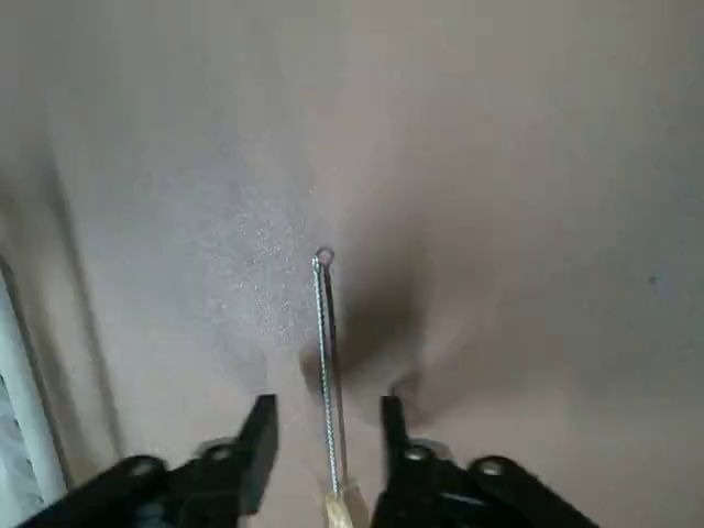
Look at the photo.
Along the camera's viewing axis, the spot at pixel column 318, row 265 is 5.7 inches out.
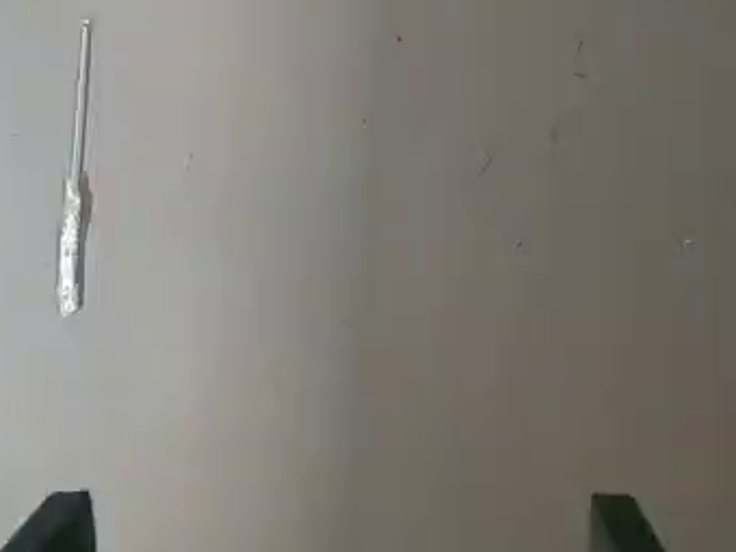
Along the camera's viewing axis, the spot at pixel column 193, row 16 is 21.0 inches out.
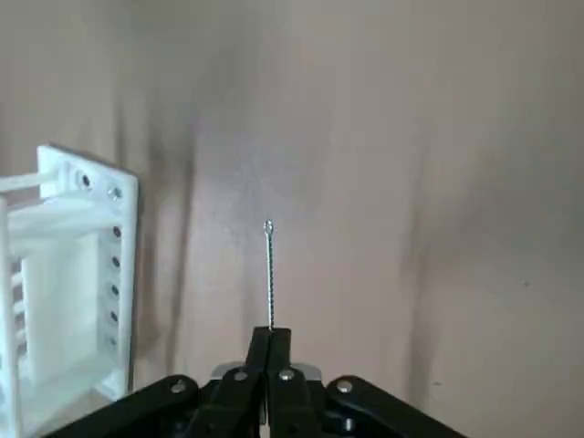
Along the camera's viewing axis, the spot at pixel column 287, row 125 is 8.3 inches out.
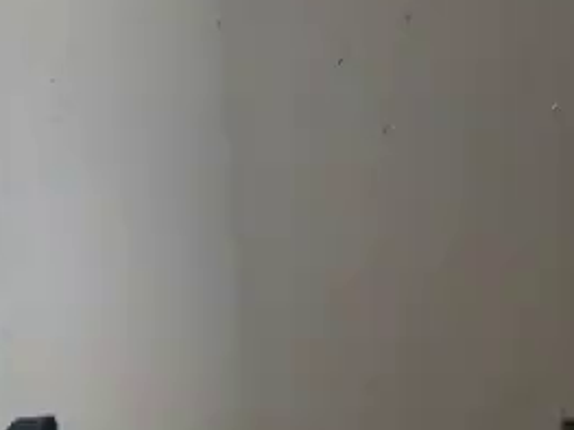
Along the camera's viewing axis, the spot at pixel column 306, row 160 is 22.4 inches out.
